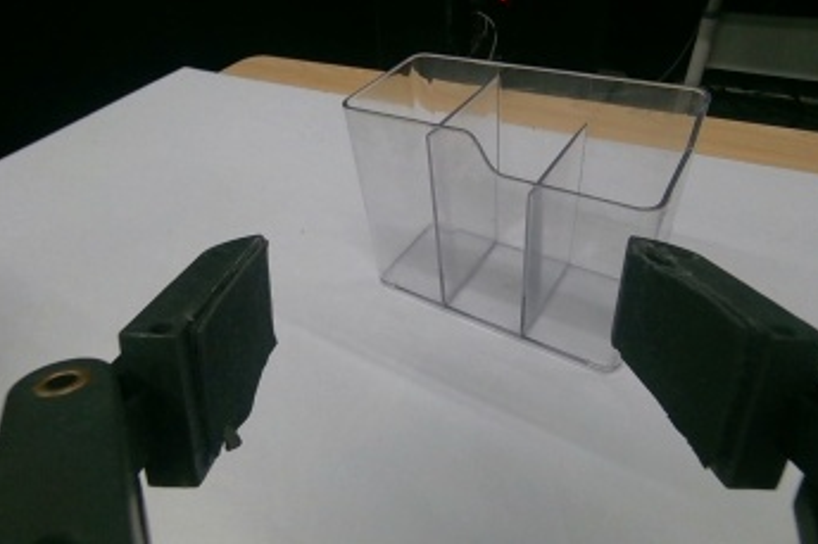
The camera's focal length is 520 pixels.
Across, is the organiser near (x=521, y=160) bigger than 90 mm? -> Yes.
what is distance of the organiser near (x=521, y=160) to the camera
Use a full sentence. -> The organiser near (x=521, y=160) sits 247 mm from the camera.
